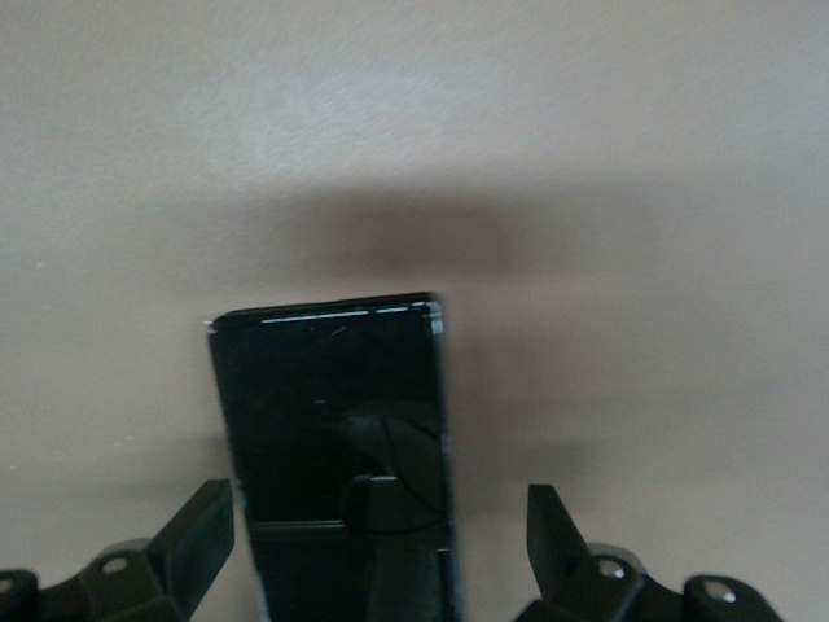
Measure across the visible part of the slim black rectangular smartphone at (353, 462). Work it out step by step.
Actual size ≈ 6.9 cm
Edges: (236, 470), (448, 456)
Size in the image = √((448 - 236)² + (470 - 456)²) = 212 px
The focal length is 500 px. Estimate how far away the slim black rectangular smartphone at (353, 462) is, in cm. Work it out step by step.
Distance from the camera = focal length × actual size / size in the image = 500 × 6.9 / 212 = 16.3 cm
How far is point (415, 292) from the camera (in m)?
0.16
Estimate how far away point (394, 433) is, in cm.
16.1
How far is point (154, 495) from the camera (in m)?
0.18
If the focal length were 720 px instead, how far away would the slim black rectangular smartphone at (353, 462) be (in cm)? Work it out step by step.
Distance from the camera = focal length × actual size / size in the image = 720 × 6.9 / 212 = 23.4 cm
